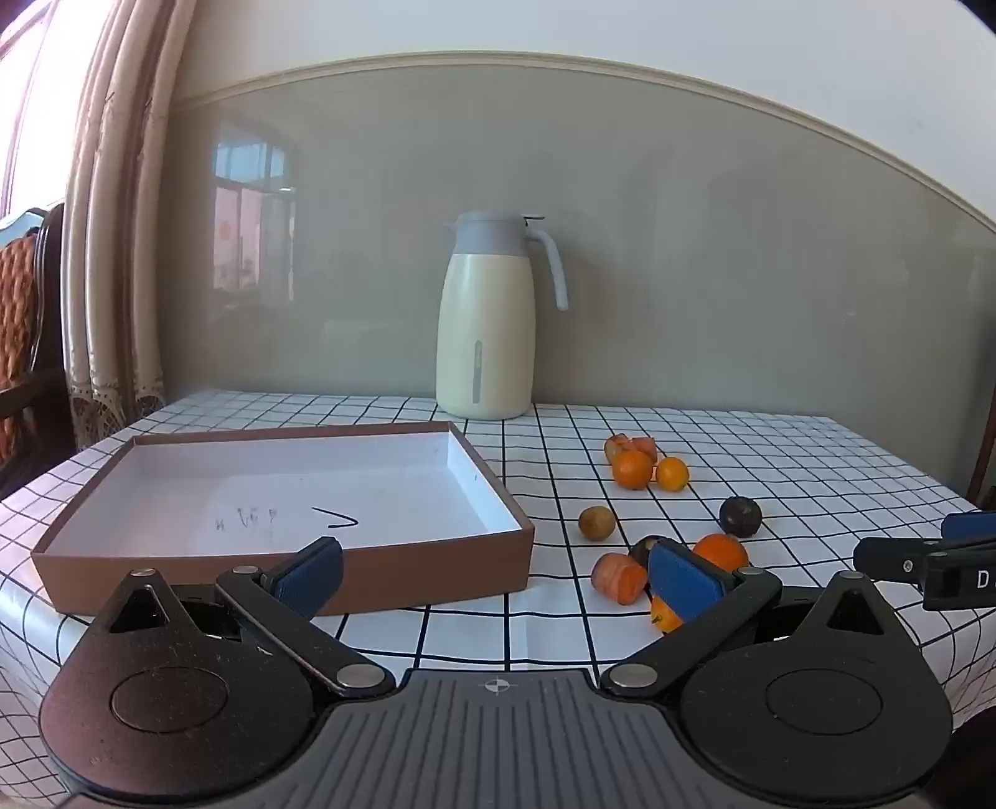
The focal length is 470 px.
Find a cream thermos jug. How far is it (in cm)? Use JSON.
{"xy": [485, 349], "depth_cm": 58.8}
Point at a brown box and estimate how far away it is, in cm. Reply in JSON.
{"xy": [427, 526], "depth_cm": 35.8}
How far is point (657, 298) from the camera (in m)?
0.688
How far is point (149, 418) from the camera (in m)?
0.541
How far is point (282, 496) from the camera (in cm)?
37.8
